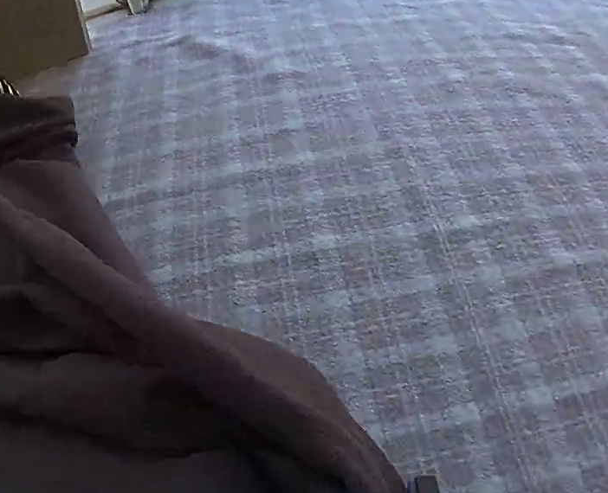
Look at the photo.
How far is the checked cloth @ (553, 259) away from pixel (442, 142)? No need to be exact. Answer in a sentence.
The distance is about 0.12 m.

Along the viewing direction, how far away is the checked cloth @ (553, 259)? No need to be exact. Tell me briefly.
Estimated at 0.29 m.

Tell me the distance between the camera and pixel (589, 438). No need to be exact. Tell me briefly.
Estimated at 0.22 m.

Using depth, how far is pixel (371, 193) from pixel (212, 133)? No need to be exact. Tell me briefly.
0.13 m

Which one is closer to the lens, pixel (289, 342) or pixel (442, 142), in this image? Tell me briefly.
Going with pixel (289, 342).

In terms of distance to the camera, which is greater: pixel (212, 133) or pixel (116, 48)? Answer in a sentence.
Pixel (116, 48) is the farther one.

